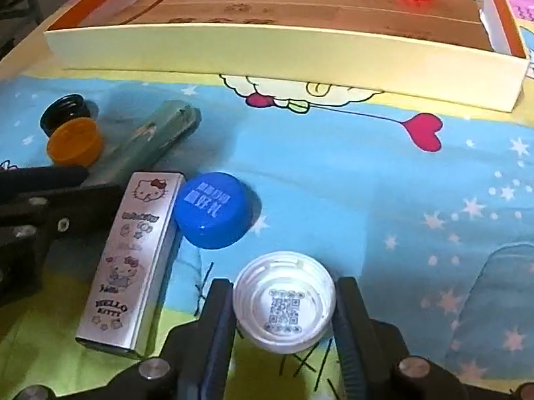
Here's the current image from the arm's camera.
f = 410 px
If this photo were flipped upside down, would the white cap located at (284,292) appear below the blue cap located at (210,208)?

no

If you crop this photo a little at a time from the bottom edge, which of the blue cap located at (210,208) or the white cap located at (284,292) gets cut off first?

the white cap

